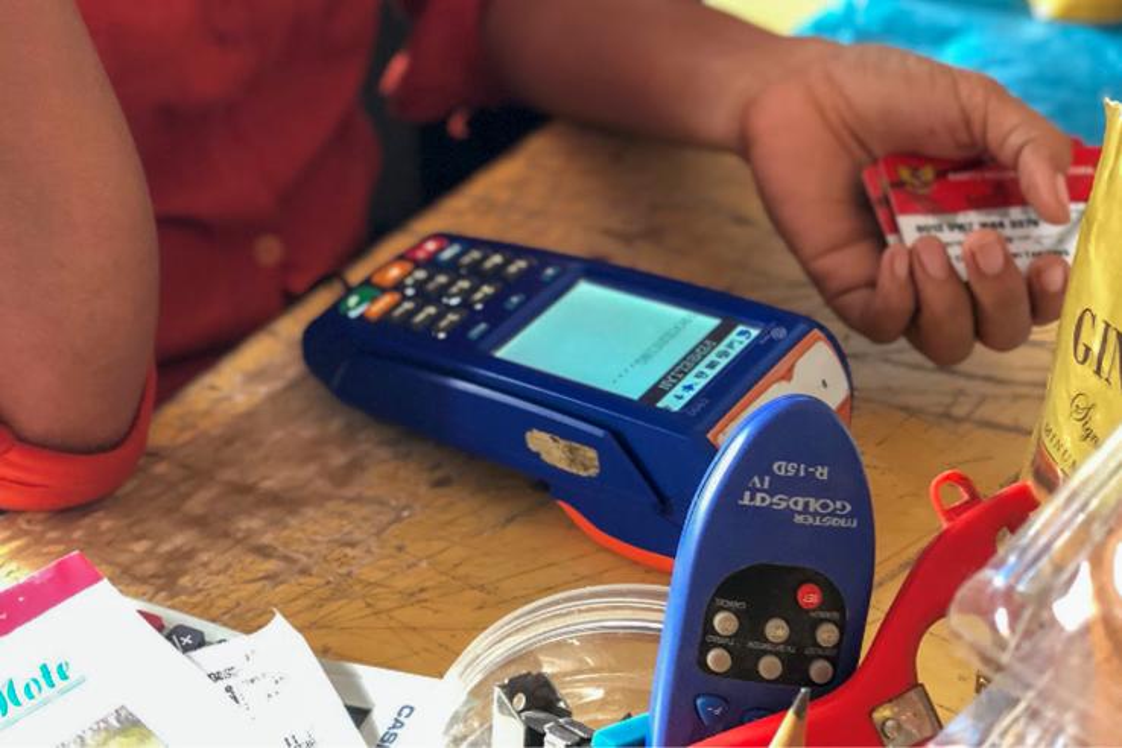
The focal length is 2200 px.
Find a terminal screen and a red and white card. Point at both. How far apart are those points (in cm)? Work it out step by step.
Terminal screen: at (628, 344), depth ≈ 74.1 cm
Red and white card: at (972, 206), depth ≈ 79.7 cm
Offset across the image ≈ 13.6 cm
Depth offset = 79.7 - 74.1 = 5.6 cm
Total distance = sqrt(offset across the image^2 + depth offset^2) = sqrt(13.6^2 + 5.6^2) = 14.7 cm
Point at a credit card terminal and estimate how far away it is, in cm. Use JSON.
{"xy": [567, 371], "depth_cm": 72.8}
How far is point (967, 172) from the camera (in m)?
0.81
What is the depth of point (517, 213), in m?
0.89
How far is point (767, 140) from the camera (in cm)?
85.5
